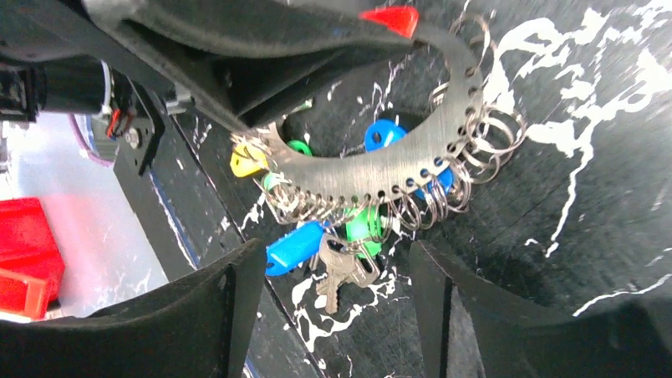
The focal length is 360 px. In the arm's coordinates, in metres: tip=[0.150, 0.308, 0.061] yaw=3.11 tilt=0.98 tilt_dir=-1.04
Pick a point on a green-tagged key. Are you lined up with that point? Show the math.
Green-tagged key: pixel (363, 229)
Going straight down, the gripper lands at: (395, 232)
Offset right in the image: about -0.016 m
Offset up in the image: about 0.000 m
Image right, in the arm's axes = (cos(yaw), sin(yaw)) = (cos(3.11), sin(3.11)) = (-1.000, 0.032)
Image up, in the arm's axes = (-sin(yaw), cos(yaw)) = (-0.032, -1.000)
Move = offset right * image right + offset up * image up = -0.016 * (-1.000, 0.032) + 0.000 * (-0.032, -1.000) = (0.016, -0.001) m
New position = tip + move = (0.150, 0.308) + (0.016, -0.001) = (0.166, 0.307) m
Length of the move = sqrt(0.016^2 + (-0.001)^2) = 0.016 m
Lined up (within 0.02 m)? 0.016 < 0.02, so yes
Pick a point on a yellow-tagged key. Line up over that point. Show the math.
Yellow-tagged key: pixel (244, 166)
Going straight down, the gripper lands at: (395, 232)
Offset right in the image: about -0.110 m
Offset up in the image: about 0.035 m
Image right, in the arm's axes = (cos(yaw), sin(yaw)) = (cos(3.11), sin(3.11)) = (-1.000, 0.032)
Image up, in the arm's axes = (-sin(yaw), cos(yaw)) = (-0.032, -1.000)
Move = offset right * image right + offset up * image up = -0.110 * (-1.000, 0.032) + 0.035 * (-0.032, -1.000) = (0.109, -0.039) m
New position = tip + move = (0.150, 0.308) + (0.109, -0.039) = (0.259, 0.269) m
Length of the move = sqrt(0.109^2 + (-0.039)^2) = 0.116 m
Lined up before moving (within 0.02 m)? 0.116 >= 0.02, so no
